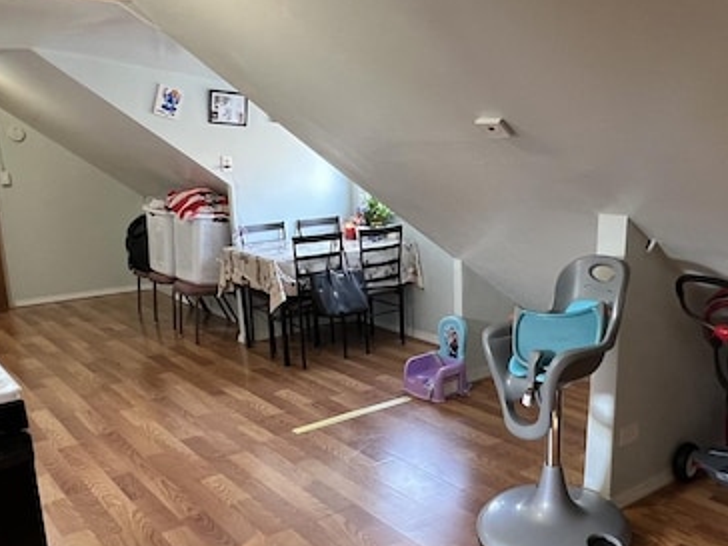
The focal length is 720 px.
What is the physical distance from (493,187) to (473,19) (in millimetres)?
1103

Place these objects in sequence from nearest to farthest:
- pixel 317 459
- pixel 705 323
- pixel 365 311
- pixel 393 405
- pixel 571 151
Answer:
pixel 571 151 → pixel 705 323 → pixel 317 459 → pixel 393 405 → pixel 365 311

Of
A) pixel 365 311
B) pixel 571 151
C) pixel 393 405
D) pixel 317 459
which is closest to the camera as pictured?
pixel 571 151

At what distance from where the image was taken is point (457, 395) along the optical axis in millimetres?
4341

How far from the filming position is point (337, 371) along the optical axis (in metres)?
4.95

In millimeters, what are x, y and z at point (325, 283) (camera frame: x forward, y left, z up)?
(5061, 253, -76)

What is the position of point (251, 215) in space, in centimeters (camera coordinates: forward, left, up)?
(579, 85, 44)

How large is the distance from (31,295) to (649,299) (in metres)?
6.25

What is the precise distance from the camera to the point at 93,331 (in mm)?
6292

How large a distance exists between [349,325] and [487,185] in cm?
303

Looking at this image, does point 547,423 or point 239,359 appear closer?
point 547,423

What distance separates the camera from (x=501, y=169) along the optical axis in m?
2.83

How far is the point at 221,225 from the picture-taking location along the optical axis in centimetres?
574

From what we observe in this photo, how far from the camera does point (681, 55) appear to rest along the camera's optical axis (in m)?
1.70

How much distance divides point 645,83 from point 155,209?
197 inches

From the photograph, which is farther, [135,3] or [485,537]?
[135,3]

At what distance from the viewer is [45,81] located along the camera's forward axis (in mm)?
5492

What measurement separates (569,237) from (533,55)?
130 centimetres

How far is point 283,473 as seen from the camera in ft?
11.3

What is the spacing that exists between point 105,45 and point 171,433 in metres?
2.38

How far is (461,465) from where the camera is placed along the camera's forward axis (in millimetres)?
3415

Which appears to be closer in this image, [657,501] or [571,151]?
[571,151]

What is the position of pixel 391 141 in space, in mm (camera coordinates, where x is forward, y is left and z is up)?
(3109, -124, 556)
